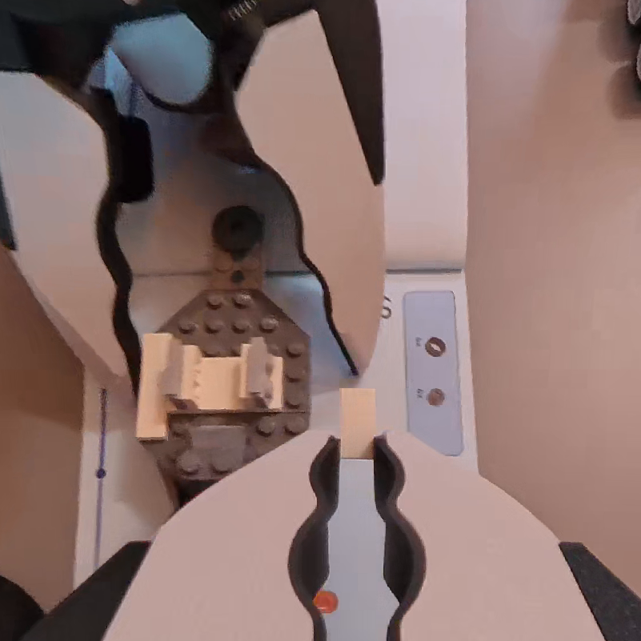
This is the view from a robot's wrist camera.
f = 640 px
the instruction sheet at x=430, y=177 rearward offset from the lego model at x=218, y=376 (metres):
0.052
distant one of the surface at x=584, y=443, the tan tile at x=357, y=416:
surface at x=584, y=443
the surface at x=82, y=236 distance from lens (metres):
0.183
